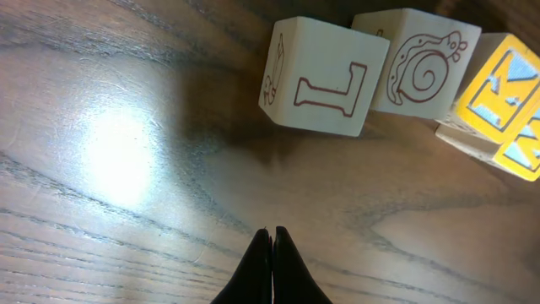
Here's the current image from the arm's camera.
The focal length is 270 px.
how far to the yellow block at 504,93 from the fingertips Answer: about 9.9 cm
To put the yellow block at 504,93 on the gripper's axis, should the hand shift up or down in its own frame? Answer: up
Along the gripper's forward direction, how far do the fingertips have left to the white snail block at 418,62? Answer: about 1.6 cm
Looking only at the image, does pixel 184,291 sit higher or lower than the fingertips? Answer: lower
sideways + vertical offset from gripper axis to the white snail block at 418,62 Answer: 4.7 cm to the right, then 6.1 cm up
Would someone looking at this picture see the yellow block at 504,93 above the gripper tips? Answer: yes
